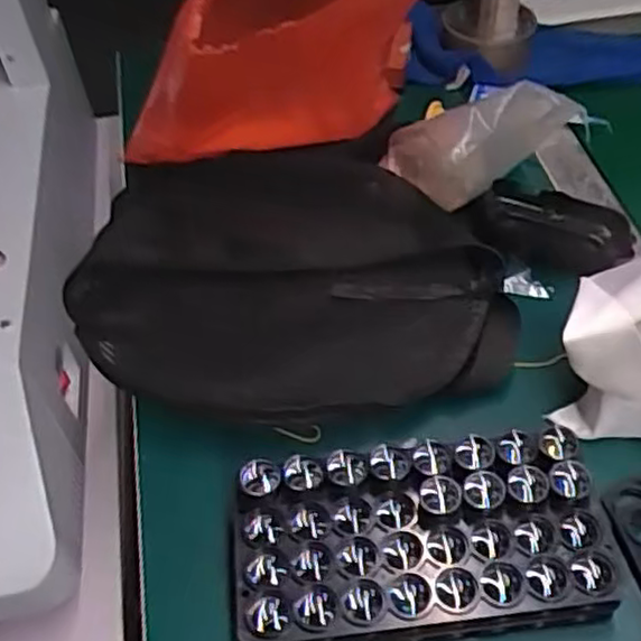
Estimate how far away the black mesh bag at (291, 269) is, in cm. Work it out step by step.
Edge pixels: (63, 302), (501, 260)
Physical size ≈ 30.6 cm
Size in pixels = √((501 − 63)² + (302 − 260)²) = 440 px
Focal length ≈ 760 px
Depth = focal length × physical size ÷ size in pixels = 760 × 30.6 ÷ 440 = 52.9 cm
